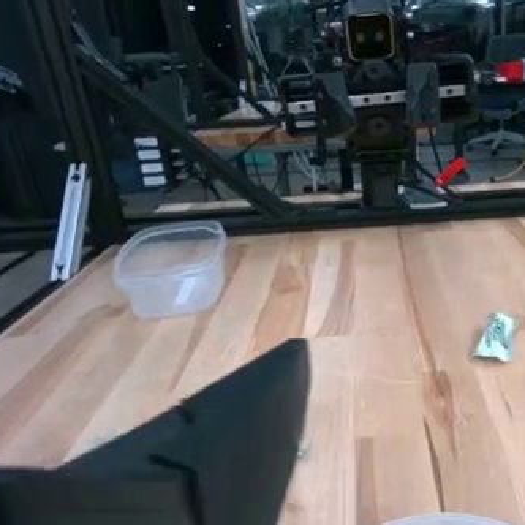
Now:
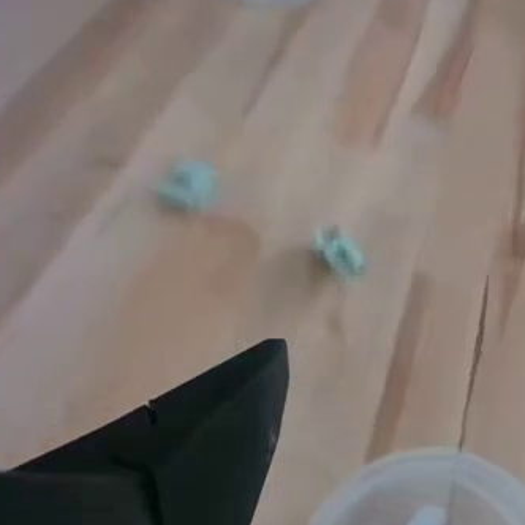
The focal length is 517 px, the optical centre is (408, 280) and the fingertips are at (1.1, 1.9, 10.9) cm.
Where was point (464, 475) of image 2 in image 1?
[453, 523]
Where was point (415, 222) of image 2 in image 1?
[344, 405]
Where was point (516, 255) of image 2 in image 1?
[443, 394]
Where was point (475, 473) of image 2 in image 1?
[462, 520]
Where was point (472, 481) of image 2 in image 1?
out of view
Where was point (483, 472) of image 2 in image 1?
[469, 519]
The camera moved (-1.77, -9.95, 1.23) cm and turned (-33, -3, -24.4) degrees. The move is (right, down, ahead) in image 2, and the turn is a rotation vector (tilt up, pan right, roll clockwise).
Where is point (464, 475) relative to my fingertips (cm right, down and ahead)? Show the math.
Same point in image 1: (453, 523)
Lens distortion: small
Without the rotation = (453, 523) rotated by (33, 3, 24.4) degrees = (440, 220)
Disparity in y = 220 - 475 = -255 px
Pixels from centre = 220 - 280 = -60 px
Depth = (focal length * move down - pixels from centre * move ahead) / disparity = (517 * (-9.95) - (-60) * 1.23) / (-255) = (-5144.15 - (-73.8)) / (-255) = -5070.35 / (-255) = 19.9 cm
Right of the camera = (x - centre x) * depth / focal length = (464 - 408) * 19.9 / 517 = 2.2 cm
Down from the camera = (y - centre y) * depth / focal length = (475 - 280) * 19.9 / 517 = 7.5 cm
From the fingertips = (right, down, depth) - fingertips = (2.2, 7.5, 19.9) - (1.1, 1.9, 10.9) = (1.1, 5.6, 9.0) cm
Would closing now pinch that exact spot? no
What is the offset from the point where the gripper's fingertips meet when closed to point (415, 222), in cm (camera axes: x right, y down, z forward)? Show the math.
Same point in image 1: (344, 405)
Lens distortion: small
Without the rotation = (344, 405) rotated by (33, 3, 24.4) degrees = (387, 73)
Disparity in y = 73 - 222 = -149 px
Pixels from centre = 73 - 280 = -207 px
Depth = (focal length * move down - pixels from centre * move ahead) / disparity = (517 * (-9.95) - (-207) * 1.23) / (-149) = (-5144.15 - (-254.61)) / (-149) = -4889.54 / (-149) = 32.8 cm
Right of the camera = (x - centre x) * depth / focal length = (415 - 408) * 32.8 / 517 = 0.4 cm
Down from the camera = (y - centre y) * depth / focal length = (222 - 280) * 32.8 / 517 = -3.7 cm
From the fingertips = (right, down, depth) - fingertips = (0.4, -3.7, 32.8) - (1.1, 1.9, 10.9) = (-0.7, -5.6, 21.9) cm
Would closing now pinch that exact spot? no
